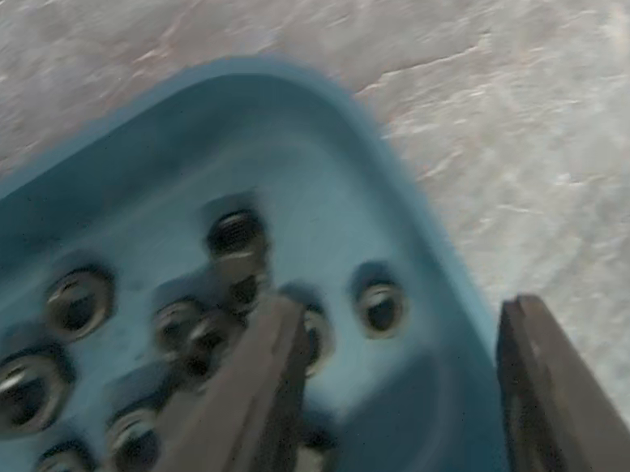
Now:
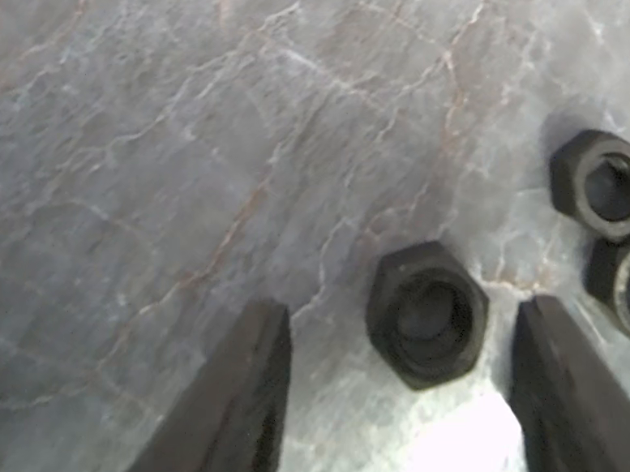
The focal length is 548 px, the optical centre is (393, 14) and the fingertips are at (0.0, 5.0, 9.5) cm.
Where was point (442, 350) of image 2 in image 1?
out of view
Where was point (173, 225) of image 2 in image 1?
[589, 149]
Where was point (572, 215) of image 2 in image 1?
out of view
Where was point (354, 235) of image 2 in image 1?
out of view
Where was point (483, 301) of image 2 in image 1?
out of view
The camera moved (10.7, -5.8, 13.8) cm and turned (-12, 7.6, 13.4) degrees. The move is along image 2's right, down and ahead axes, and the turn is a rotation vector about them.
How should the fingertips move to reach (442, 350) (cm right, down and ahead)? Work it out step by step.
Match in image 1: out of view, so can't triangulate
Estimated depth ≈ 11.7 cm
Right of the camera ≈ 1.0 cm
Down from the camera ≈ 6.7 cm
Offset = (right, down, depth) − fingertips = (1.0, 6.7, 11.7) − (0.0, 5.0, 9.5) = (1.0, 1.7, 2.2) cm
Is that point where the fingertips would close? no
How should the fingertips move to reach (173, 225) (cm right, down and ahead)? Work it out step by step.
Match in image 1: (589, 149)
Lens distortion: small
Without the rotation = (589, 149) rotated by (12, -7.6, -13.4) degrees = (519, -8)
Disparity in x = 519 − 173 = 346 px
Pixels from centre = 519 − 393 = 126 px
Depth = (focal length × move right − pixels from centre × move ahead) ÷ disparity = (548 × 10.7 − 126 × 13.8) ÷ 346 = (5863.6 − 1738.8) ÷ 346 = 4124.8 ÷ 346 = 11.9 cm
Right of the camera ≈ -4.8 cm
Down from the camera ≈ 4.3 cm
Offset = (right, down, depth) − fingertips = (-4.8, 4.3, 11.9) − (0.0, 5.0, 9.5) = (-4.8, -0.7, 2.4) cm
Is that point where the fingertips would close? no
